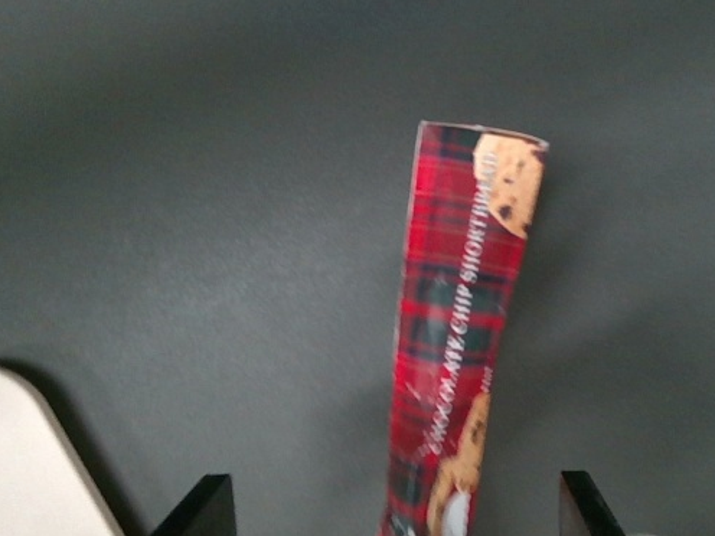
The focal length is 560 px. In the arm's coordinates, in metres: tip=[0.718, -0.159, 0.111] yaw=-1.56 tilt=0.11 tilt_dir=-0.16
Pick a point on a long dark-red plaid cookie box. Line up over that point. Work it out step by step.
Long dark-red plaid cookie box: at (459, 360)
Spot straight below the gripper: (394, 458)
Gap right in the image ≈ 0.020 m
Gap up in the image ≈ 0.031 m
Image right, in the arm's axes = (cos(yaw), sin(yaw)) = (cos(-1.56), sin(-1.56)) = (0.011, -1.000)
Image up, in the arm's axes = (-sin(yaw), cos(yaw)) = (1.000, 0.011)
Move = gap right · image right + gap up · image up = 0.020 · (0.011, -1.000) + 0.031 · (1.000, 0.011) = (0.031, -0.020) m
Target = tip + move = (0.718, -0.159) + (0.031, -0.020) = (0.749, -0.179) m
Distance to move = √(0.031² + (-0.020)²) = 0.037 m
Lined up already (within 0.02 m)? 0.037 ≥ 0.02, so no
